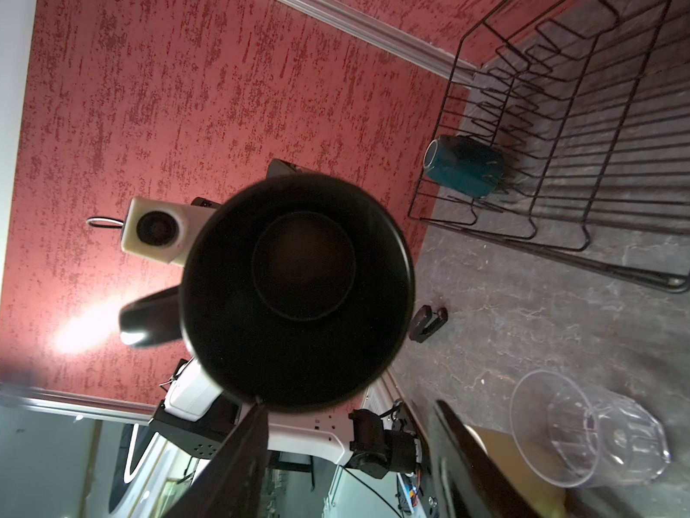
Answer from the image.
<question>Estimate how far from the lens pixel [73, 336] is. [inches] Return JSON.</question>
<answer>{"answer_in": 28.4}</answer>
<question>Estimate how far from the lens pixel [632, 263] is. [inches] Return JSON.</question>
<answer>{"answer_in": 11.8}</answer>
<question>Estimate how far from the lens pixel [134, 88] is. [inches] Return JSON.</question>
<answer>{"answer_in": 25.1}</answer>
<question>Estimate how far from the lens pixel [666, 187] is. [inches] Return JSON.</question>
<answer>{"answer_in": 11.2}</answer>
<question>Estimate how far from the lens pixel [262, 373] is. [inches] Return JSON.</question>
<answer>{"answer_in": 4.4}</answer>
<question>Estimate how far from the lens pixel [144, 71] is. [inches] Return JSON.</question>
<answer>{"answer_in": 24.9}</answer>
